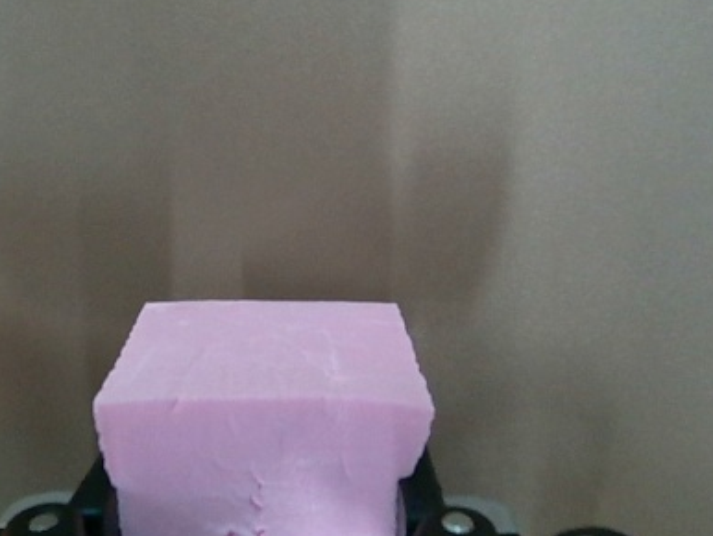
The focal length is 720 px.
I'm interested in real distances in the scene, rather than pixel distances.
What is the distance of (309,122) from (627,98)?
7.9 centimetres

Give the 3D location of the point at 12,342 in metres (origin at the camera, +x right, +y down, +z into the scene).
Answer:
(-0.099, 0.022, 0.202)

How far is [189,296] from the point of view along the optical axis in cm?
19.6

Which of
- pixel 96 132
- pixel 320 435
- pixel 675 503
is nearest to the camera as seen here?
pixel 320 435

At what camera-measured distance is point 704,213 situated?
18.5 centimetres

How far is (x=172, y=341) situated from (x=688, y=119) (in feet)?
0.440

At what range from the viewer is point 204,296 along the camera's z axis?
196 millimetres

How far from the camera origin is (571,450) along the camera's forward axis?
20.4cm

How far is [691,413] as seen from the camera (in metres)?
0.200

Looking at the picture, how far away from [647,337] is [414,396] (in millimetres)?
90

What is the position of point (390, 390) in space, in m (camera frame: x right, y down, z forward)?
(0.006, 0.022, 0.134)

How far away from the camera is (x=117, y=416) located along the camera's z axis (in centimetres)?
12.4

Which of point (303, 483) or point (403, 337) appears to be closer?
point (303, 483)

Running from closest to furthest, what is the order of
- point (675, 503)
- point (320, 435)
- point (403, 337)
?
1. point (320, 435)
2. point (403, 337)
3. point (675, 503)

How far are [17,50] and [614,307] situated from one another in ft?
0.560

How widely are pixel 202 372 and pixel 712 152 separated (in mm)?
135

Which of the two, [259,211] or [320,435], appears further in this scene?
[259,211]

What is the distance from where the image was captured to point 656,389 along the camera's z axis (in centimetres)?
19.8

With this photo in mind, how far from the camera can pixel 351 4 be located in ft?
0.568

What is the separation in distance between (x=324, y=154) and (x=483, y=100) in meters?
0.042

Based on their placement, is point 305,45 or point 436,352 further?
point 436,352

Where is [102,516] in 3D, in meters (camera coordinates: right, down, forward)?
(-0.044, 0.043, 0.124)

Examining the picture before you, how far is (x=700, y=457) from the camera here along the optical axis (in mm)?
203
